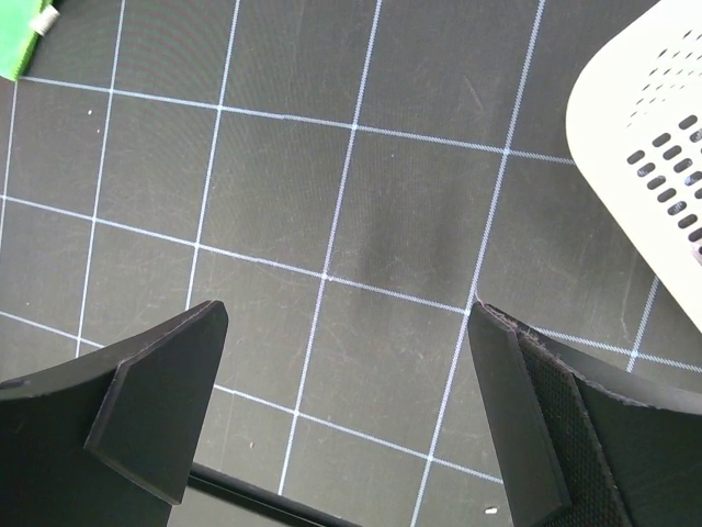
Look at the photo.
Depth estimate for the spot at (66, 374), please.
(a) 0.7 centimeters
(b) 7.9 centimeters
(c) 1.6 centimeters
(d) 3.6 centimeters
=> b
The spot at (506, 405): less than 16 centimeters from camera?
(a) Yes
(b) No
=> a
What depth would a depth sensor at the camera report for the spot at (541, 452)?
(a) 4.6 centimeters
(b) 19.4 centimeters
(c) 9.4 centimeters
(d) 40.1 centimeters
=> c
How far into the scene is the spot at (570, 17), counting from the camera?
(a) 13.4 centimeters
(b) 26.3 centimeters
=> b
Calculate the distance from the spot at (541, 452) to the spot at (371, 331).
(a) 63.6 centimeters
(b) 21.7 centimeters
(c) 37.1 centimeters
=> b
